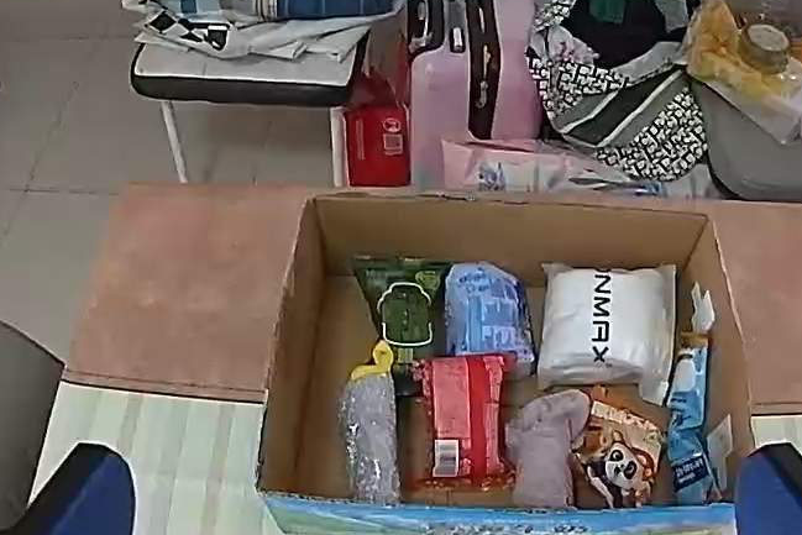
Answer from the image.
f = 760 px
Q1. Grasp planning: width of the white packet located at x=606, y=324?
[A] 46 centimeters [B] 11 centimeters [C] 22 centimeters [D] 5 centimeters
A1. [B] 11 centimeters

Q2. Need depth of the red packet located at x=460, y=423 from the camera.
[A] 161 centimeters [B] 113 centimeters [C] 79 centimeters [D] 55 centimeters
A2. [D] 55 centimeters

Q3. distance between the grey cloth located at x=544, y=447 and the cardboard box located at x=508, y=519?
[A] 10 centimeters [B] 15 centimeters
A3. [A] 10 centimeters

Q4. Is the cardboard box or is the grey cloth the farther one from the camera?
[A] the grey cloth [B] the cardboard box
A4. [A] the grey cloth

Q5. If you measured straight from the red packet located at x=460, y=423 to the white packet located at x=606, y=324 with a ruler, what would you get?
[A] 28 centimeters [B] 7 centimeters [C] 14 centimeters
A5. [C] 14 centimeters

